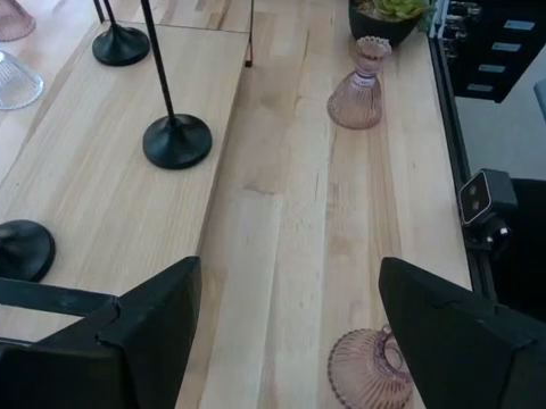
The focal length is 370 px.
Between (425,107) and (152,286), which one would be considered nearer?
(152,286)

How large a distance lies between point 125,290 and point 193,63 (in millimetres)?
286

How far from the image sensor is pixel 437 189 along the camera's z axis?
420 millimetres

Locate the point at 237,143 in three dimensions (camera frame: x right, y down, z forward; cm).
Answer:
(-4.3, -7.3, 43.9)

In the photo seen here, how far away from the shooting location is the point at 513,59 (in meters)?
0.683

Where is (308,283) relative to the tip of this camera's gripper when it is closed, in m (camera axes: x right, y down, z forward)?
(0.028, 0.056, 0.244)

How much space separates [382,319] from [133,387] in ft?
1.028

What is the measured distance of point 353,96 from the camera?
44.0 cm

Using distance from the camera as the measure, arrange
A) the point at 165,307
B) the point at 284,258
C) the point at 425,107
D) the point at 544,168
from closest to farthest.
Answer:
the point at 165,307
the point at 284,258
the point at 425,107
the point at 544,168

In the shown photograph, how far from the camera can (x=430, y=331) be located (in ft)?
0.269

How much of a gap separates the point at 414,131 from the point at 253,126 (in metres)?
0.201

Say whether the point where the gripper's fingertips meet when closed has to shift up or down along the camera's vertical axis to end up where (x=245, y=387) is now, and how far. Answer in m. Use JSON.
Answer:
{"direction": "down", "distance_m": 0.133}

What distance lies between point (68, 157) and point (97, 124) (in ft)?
0.159

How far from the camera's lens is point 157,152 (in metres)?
0.352

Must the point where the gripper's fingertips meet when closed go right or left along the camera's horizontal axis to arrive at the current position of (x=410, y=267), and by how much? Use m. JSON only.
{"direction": "right", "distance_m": 0.030}

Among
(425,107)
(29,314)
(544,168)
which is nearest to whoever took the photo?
(29,314)

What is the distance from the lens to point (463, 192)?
393 mm

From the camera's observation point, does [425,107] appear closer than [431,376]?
No

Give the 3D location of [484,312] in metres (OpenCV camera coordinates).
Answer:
(0.040, 0.021, 0.071)

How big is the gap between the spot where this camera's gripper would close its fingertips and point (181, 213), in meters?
0.240

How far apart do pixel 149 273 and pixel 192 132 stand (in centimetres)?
14.6

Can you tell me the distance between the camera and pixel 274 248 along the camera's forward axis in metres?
0.370

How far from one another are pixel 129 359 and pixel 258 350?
0.912 ft

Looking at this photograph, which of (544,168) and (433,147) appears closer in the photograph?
(433,147)

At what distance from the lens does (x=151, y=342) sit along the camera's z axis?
69 mm

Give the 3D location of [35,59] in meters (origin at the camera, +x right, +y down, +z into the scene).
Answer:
(-0.333, -0.204, 0.500)

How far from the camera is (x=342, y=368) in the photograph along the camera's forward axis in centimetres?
31.5
